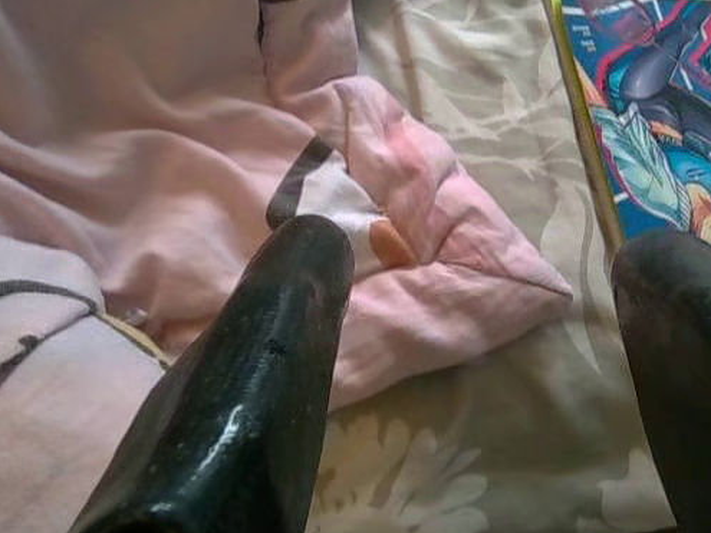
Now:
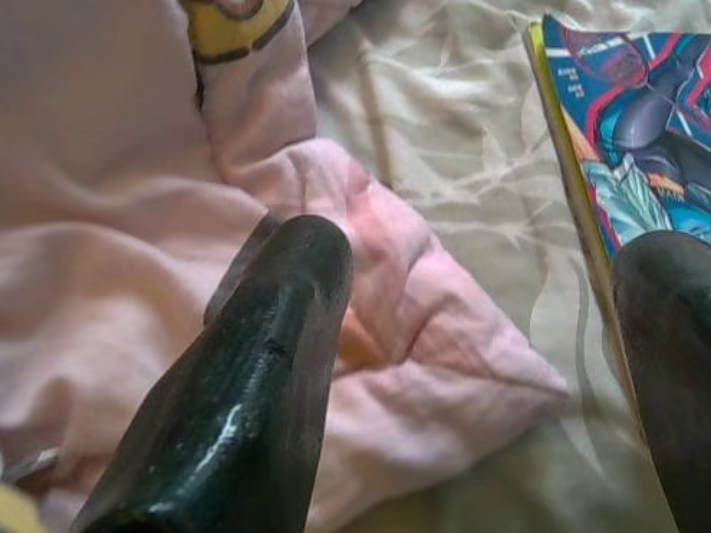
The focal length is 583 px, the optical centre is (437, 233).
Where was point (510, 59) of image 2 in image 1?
[530, 16]
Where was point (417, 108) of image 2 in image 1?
[445, 55]
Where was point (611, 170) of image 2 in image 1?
[616, 116]
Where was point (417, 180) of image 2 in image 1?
[444, 117]
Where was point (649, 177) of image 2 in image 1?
[651, 124]
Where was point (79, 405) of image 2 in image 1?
[166, 276]
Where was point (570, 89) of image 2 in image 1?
[583, 44]
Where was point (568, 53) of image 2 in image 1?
[582, 12]
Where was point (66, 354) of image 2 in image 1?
[155, 236]
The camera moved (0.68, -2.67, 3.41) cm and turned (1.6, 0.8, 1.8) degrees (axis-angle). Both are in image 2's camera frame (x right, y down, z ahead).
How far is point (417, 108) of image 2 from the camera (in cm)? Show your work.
Match in image 1: (445, 55)
Lens distortion: small
Without the rotation = (445, 55) rotated by (-1.6, -0.8, -1.8) degrees = (432, 73)
Parallax in y = 73 − 108 = -35 px
Pixels from centre = 73 − 233 = -160 px
Depth = (focal length × move down − pixels from centre × move ahead) ÷ parallax = (583 × (-2.67) − (-160) × 3.41) ÷ (-35) = (-1556.61 − (-545.6)) ÷ (-35) = -1011.01 ÷ (-35) = 28.9 cm
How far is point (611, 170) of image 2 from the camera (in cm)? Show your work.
Match in image 1: (616, 116)
Lens distortion: small
Without the rotation = (616, 116) rotated by (-1.6, -0.8, -1.8) degrees = (603, 128)
Parallax in y = 128 − 170 = -42 px
Pixels from centre = 128 − 233 = -105 px
Depth = (focal length × move down − pixels from centre × move ahead) ÷ parallax = (583 × (-2.67) − (-105) × 3.41) ÷ (-42) = (-1556.61 − (-358.05)) ÷ (-42) = -1198.56 ÷ (-42) = 28.5 cm
